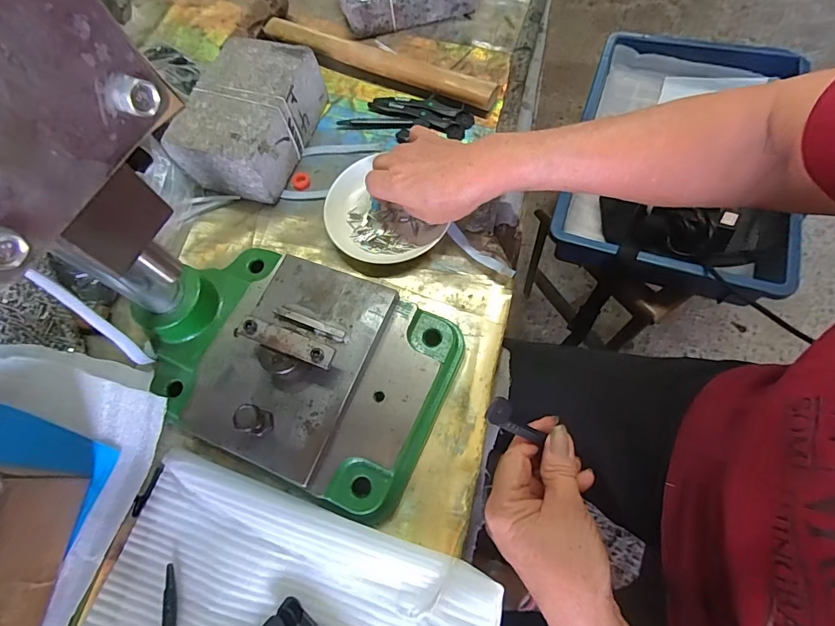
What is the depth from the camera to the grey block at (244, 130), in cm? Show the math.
Edges: (285, 43), (209, 189)
Actual size across the line of sight: about 16.6 cm
Size in pixels = sqrt((285 - 209)^2 + (189 - 43)^2) = 165 px
Focal length: about 430 px
Depth = focal length * actual size / size in pixels = 430 * 16.6 / 165 = 43.3 cm
